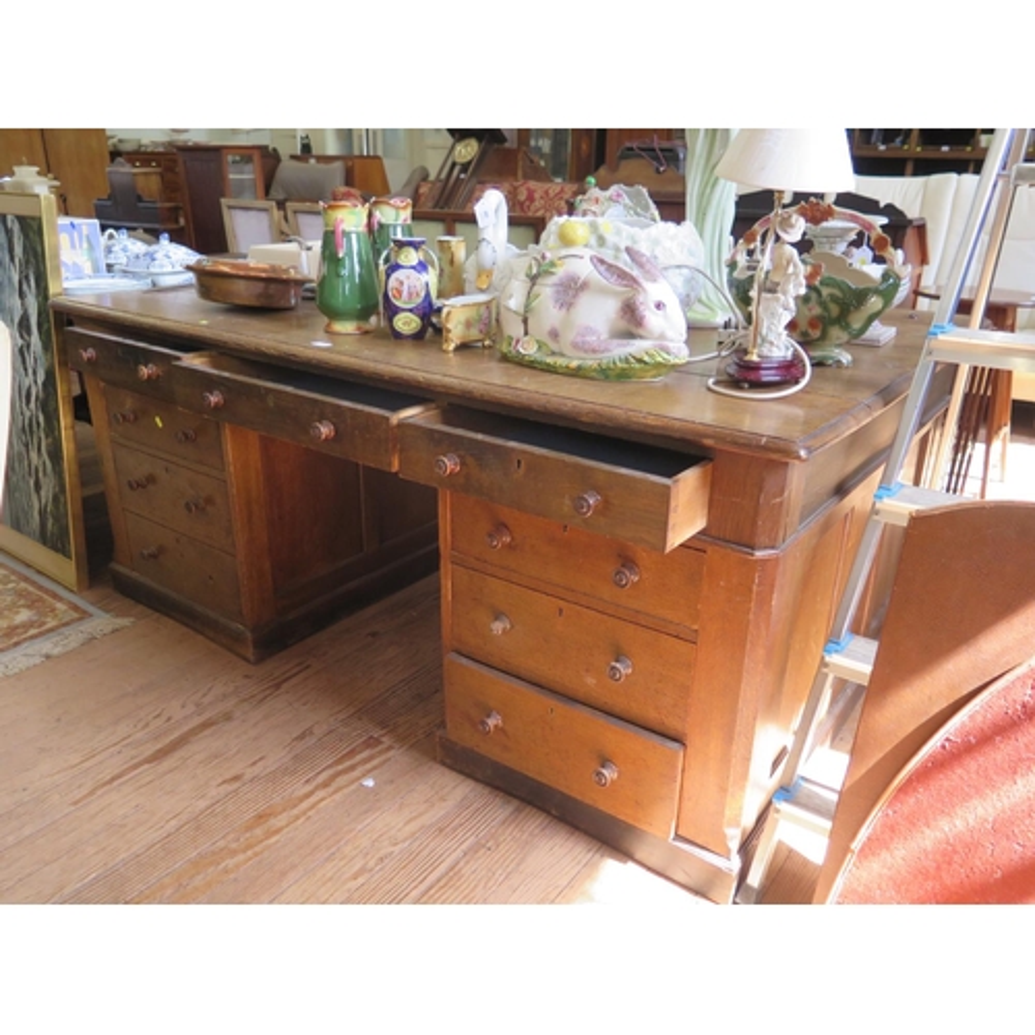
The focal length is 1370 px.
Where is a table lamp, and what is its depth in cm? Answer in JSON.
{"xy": [779, 237], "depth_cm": 255.9}
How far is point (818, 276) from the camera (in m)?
2.775
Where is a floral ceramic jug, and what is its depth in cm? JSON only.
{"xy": [346, 270], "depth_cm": 305.2}
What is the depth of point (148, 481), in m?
3.640
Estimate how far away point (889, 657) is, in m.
2.149
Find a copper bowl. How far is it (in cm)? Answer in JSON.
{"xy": [247, 284], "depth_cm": 333.4}
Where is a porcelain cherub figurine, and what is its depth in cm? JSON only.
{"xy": [781, 286], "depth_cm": 253.4}
